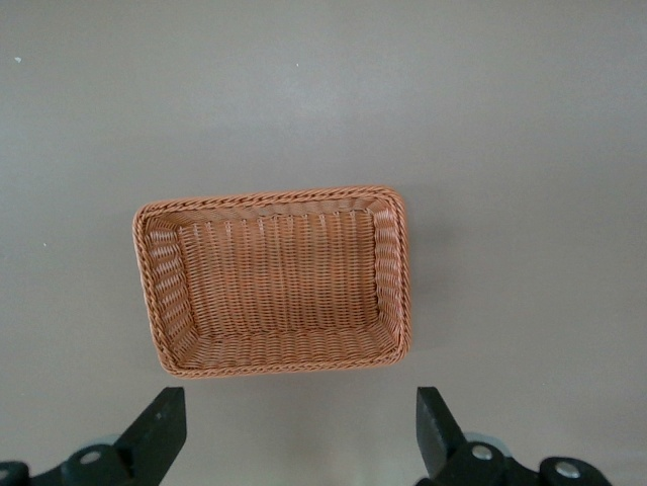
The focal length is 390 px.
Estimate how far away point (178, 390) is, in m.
0.152
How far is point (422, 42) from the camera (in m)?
0.500
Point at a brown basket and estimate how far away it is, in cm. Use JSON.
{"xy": [268, 282], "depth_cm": 56.3}
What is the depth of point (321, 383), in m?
0.601
